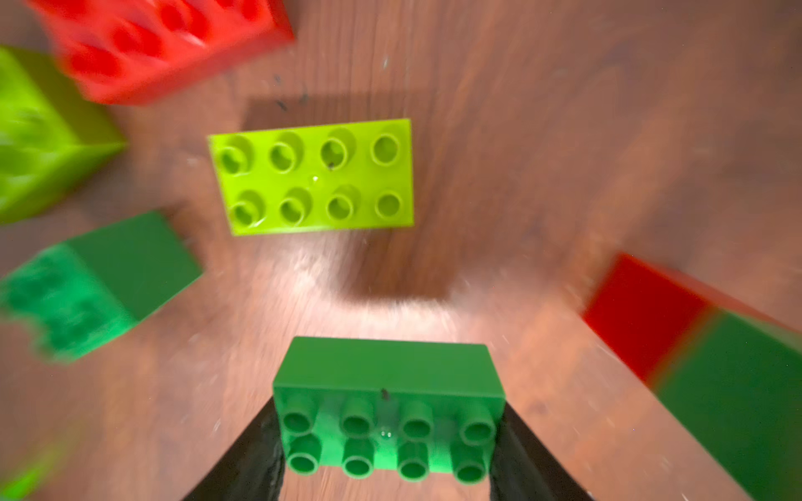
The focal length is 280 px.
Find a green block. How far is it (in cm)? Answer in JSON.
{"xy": [327, 176], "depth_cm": 9.1}
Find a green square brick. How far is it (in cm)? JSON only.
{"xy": [96, 282], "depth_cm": 8.9}
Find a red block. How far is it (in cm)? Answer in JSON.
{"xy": [135, 49], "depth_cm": 8.5}
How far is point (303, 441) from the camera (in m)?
0.080
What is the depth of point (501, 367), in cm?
14.0
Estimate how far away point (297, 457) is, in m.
0.083
